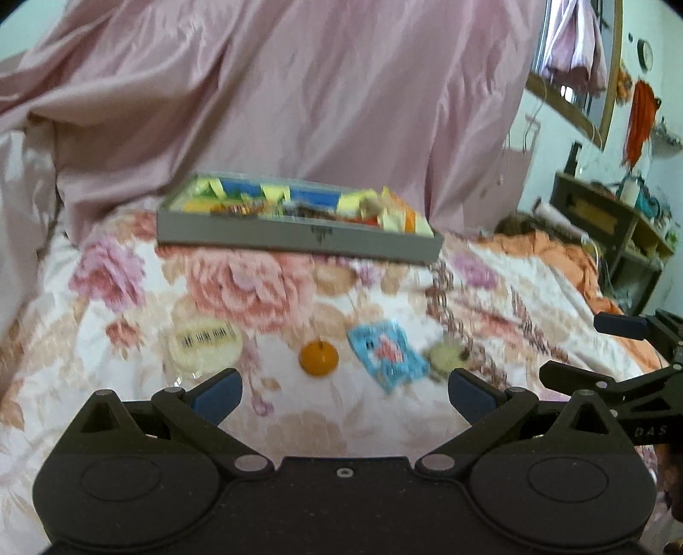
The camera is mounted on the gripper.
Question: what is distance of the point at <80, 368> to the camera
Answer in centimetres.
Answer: 21

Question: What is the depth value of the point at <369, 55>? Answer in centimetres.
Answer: 48

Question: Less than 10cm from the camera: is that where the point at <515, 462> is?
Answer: Yes.

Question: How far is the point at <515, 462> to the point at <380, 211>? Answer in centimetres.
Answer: 38

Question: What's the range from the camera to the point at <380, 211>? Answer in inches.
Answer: 16

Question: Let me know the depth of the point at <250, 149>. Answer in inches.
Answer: 21

